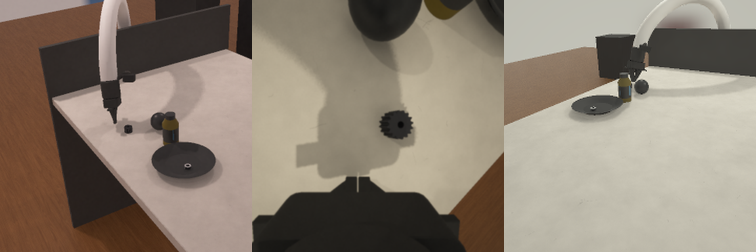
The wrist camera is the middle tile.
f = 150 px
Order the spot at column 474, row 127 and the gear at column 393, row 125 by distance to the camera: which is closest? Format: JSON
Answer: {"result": "gear at column 393, row 125"}
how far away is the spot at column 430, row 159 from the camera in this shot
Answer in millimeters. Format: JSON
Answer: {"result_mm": 174}
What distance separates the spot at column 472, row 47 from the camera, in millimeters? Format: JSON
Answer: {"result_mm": 195}
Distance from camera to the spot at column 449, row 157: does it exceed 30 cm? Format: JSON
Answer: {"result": false}
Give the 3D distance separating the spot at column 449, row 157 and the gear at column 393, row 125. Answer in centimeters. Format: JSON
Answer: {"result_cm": 9.0}
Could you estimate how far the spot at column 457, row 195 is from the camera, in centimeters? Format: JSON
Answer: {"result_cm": 18.9}
